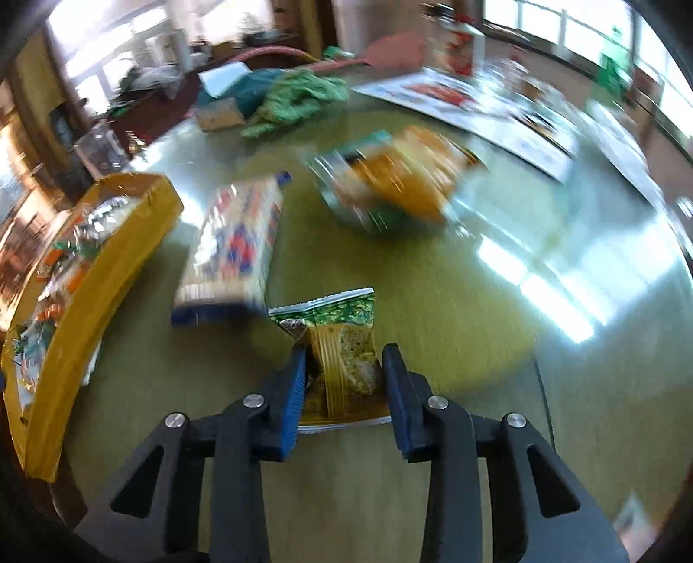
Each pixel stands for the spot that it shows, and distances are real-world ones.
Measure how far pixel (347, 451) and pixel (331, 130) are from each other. 30.9 cm
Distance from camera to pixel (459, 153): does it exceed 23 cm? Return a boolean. false
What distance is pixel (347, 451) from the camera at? 12.8 cm
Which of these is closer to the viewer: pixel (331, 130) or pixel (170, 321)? pixel (170, 321)
